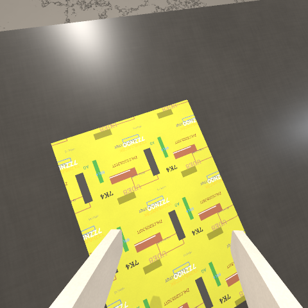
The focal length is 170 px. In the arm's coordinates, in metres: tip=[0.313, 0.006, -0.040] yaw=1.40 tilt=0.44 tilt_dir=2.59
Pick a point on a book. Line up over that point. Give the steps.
Book: pixel (155, 209)
Where the gripper would land: (167, 221)
Offset right in the picture ≈ -0.011 m
Offset up in the picture ≈ 0.010 m
Picture right, in the arm's axes = (cos(yaw), sin(yaw)) = (cos(1.40), sin(1.40)) = (0.170, 0.985)
Picture up, in the arm's axes = (-sin(yaw), cos(yaw)) = (-0.985, 0.170)
Move = offset right · picture right + offset up · picture up = -0.011 · (0.170, 0.985) + 0.010 · (-0.985, 0.170) = (-0.012, -0.009) m
Goal = tip + move = (0.313, 0.006) + (-0.012, -0.009) = (0.301, -0.003) m
Length of the move = √((-0.012)² + (-0.009)²) = 0.015 m
Lined up already (within 0.02 m)? 0.015 < 0.02, so yes
